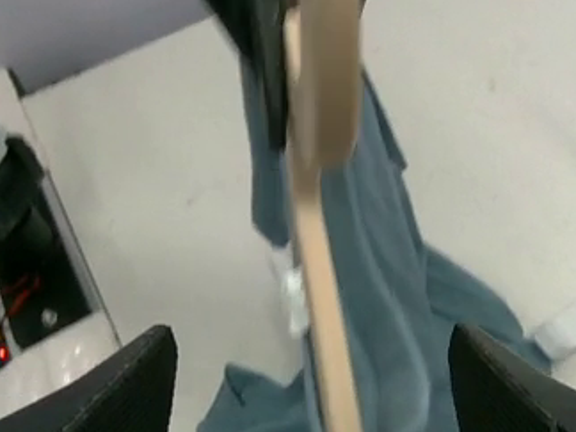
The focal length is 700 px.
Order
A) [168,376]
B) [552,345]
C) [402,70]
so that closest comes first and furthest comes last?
[168,376] → [552,345] → [402,70]

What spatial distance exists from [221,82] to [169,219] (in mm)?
197

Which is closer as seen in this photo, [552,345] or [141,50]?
[552,345]

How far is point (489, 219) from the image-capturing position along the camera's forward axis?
2.116 feet

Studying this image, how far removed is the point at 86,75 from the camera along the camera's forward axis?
856 mm

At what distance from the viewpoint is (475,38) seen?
2.616 feet

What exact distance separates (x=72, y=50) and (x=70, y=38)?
0.056 feet

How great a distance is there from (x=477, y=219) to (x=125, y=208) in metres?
0.35

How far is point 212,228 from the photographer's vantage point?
68.7 centimetres

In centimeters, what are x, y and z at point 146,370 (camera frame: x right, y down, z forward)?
(-2.5, 2.7, 12.3)

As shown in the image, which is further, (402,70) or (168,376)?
(402,70)

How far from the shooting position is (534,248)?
619 millimetres

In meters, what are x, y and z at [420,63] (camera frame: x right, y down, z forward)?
(0.150, -0.172, 0.786)

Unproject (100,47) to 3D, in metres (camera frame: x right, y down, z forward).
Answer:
(-0.237, -0.214, 0.904)

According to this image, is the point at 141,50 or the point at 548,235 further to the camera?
the point at 141,50

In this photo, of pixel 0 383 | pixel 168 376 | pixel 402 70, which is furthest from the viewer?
pixel 402 70

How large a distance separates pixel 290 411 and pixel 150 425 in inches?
16.78

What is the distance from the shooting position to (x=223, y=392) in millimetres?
571

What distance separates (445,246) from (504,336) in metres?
0.12

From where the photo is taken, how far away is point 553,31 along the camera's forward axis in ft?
2.58

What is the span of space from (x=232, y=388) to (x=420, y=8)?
0.52 m

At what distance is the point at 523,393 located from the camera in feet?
0.32

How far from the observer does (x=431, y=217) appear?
65.6 centimetres
